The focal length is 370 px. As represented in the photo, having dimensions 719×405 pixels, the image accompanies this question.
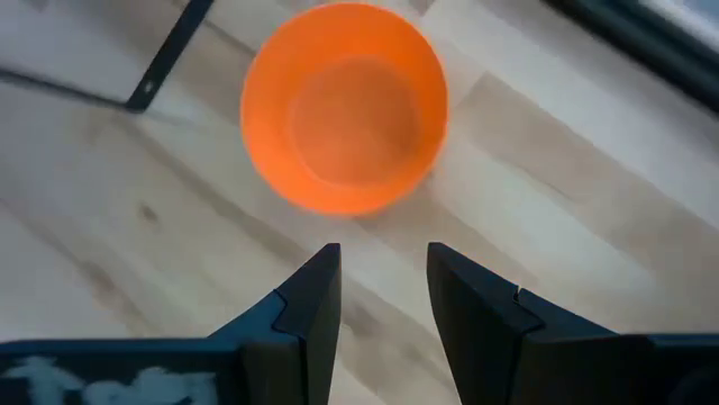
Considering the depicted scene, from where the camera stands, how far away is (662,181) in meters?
0.221

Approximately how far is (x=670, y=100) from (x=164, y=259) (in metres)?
0.354

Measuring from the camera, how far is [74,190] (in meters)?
0.284

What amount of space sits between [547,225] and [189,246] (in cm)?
25.0

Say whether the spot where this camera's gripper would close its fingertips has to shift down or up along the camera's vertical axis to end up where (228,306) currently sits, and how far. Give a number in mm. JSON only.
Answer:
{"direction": "down", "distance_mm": 59}

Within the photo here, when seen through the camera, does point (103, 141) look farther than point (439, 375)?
Yes

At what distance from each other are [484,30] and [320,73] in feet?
0.360

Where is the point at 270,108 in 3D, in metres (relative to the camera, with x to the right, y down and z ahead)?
(-0.055, -0.058, 0.231)

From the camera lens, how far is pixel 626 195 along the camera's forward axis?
0.735 feet

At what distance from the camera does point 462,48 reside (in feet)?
0.778

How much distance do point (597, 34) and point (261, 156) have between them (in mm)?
218

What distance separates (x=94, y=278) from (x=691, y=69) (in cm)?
42.7

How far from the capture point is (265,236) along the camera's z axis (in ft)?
0.858

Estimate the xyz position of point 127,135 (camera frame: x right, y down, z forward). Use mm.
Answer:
(-174, -49, 276)

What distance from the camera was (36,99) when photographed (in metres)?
0.287

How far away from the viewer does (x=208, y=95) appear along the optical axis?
26.5 centimetres

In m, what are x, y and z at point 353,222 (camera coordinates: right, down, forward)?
(-0.003, 0.015, 0.252)

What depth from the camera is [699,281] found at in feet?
0.718

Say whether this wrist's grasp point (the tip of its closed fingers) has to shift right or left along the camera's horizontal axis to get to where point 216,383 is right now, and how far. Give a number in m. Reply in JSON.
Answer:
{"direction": "left", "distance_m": 0.024}

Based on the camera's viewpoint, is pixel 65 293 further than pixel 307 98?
Yes

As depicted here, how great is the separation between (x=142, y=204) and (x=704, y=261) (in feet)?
1.240

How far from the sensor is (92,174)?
0.922ft

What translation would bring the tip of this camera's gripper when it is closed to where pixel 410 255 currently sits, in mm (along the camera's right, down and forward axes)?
(25, 19, 137)

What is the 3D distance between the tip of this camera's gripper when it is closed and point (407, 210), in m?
0.139

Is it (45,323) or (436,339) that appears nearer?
(436,339)
